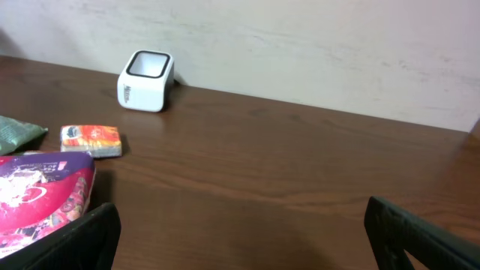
the pale green packet depth along approach from fingertips = 22.1 centimetres
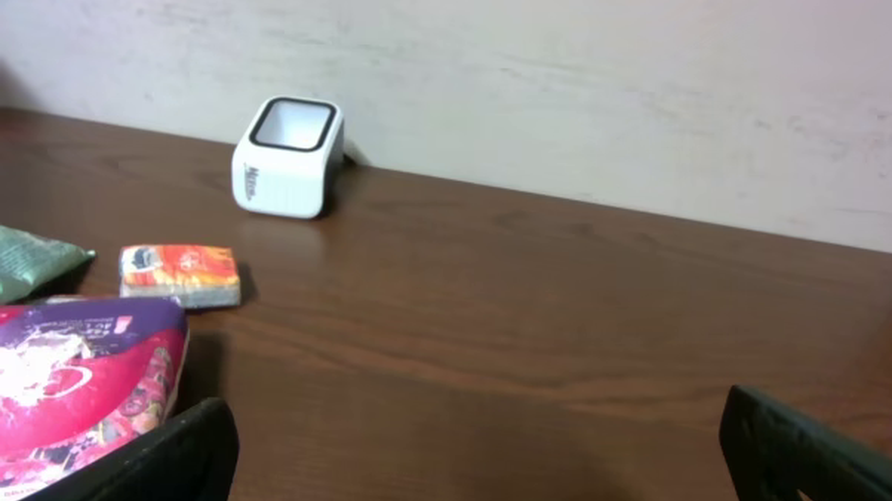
the pale green packet depth along approach from fingertips = 22.0 centimetres
